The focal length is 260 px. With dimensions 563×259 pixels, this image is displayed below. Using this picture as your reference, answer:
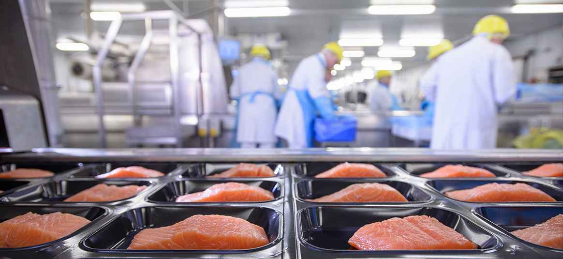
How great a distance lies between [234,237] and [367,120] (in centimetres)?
424

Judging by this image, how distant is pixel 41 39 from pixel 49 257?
2805 mm

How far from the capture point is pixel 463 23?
292 inches

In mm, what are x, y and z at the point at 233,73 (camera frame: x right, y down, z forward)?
(-1163, -1370, 6359)

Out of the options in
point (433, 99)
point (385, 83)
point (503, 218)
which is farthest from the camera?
point (385, 83)

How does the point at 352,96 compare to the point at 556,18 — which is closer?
the point at 556,18

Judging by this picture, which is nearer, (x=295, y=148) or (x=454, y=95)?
(x=295, y=148)

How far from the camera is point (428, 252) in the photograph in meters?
0.62

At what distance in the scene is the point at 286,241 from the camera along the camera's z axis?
0.68 meters

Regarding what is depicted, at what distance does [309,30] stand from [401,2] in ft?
10.5

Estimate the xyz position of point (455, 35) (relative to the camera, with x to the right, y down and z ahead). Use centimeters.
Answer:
(575, -310, 862)

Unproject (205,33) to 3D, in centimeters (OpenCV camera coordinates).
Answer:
(-130, -164, 446)

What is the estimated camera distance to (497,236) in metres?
0.70

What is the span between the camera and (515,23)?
7.33 meters

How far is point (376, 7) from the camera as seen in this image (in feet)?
19.5

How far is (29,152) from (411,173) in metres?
2.13

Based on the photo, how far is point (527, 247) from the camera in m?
0.65

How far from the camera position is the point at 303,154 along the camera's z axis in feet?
4.78

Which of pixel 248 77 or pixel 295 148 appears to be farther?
pixel 248 77

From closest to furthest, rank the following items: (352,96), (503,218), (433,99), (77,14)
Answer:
(503,218) < (433,99) < (77,14) < (352,96)

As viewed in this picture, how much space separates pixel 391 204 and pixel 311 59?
3.11 m

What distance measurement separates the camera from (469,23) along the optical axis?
7516 mm

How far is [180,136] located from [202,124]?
26.5 inches
